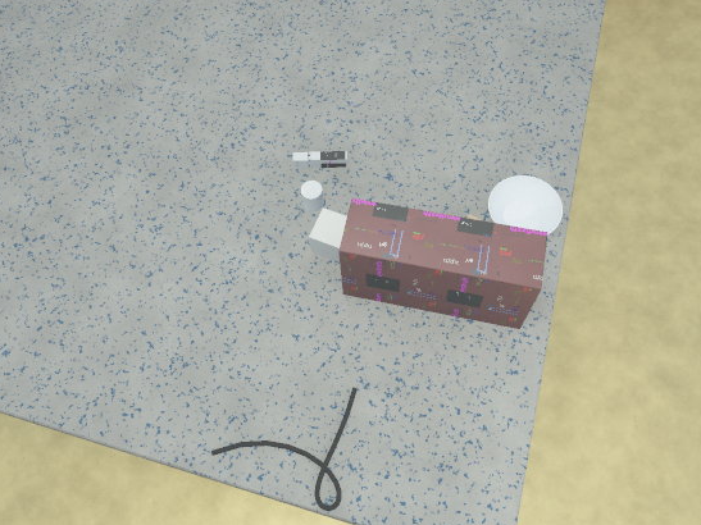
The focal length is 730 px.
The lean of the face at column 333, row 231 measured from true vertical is 90°.
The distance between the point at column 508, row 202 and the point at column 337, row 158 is 9.9 inches.
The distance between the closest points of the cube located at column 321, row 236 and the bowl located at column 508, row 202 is 7.2 inches.
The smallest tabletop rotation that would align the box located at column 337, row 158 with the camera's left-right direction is 0°.
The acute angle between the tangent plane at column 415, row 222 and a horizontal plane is 0°.
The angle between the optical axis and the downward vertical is 24°.
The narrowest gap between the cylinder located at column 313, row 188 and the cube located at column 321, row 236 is 0.9 inches.
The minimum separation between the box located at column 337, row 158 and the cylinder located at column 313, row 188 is 1.7 inches.
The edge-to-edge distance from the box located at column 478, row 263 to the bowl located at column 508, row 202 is 1.5 inches.
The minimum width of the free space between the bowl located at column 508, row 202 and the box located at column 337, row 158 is 8.3 inches.
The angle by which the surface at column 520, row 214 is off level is 0°.
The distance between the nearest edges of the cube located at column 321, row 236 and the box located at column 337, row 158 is 3.7 inches.
